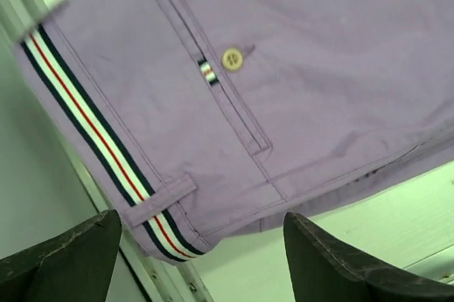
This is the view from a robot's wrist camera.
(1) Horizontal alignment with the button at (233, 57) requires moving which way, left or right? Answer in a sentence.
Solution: To center on the button at (233, 57), the arm must translate right.
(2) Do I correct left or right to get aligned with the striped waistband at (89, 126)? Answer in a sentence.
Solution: Horizontally, the striped waistband at (89, 126) is offset from the gripper to the left.
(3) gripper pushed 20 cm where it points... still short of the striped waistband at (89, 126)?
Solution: No.
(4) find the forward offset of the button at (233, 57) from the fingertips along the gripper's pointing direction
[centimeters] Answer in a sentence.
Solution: Measured along the approach axis, the fingertips are short of the button at (233, 57) by 12.1 cm.
